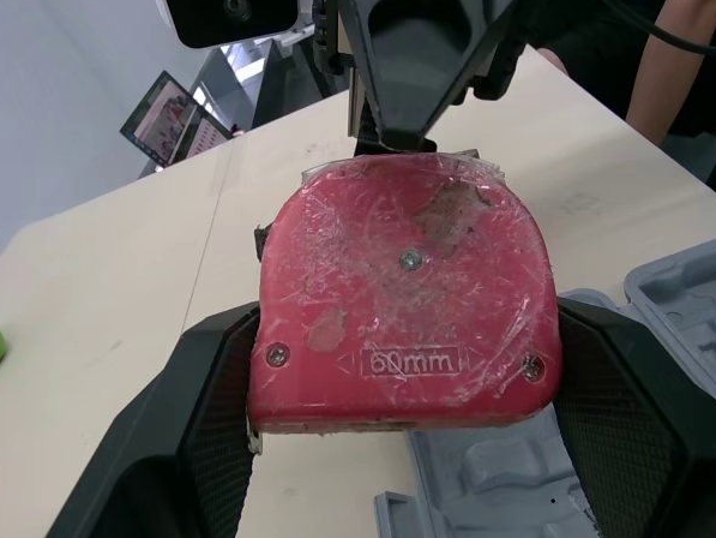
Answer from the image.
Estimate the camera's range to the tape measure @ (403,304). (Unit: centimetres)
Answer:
Around 8.5cm
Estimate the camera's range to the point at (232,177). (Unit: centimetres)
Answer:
Around 58.7cm
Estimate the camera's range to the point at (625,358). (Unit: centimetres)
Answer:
Around 7.0cm
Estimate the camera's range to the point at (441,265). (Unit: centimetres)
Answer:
Around 8.8cm
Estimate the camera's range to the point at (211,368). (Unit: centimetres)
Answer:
Around 7.3cm
